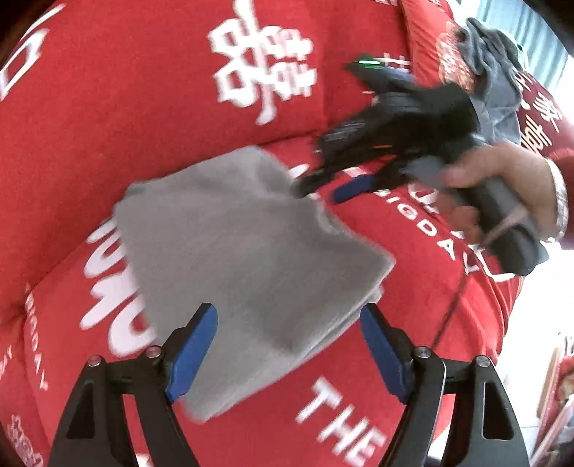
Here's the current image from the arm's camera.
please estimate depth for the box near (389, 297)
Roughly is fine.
I can't see the box here.
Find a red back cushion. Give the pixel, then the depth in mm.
(139, 104), 193 mm
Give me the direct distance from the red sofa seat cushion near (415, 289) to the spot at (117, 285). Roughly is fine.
353 mm
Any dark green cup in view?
no
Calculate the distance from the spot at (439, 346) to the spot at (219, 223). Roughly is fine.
285 mm
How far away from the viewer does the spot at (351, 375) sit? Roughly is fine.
173 mm
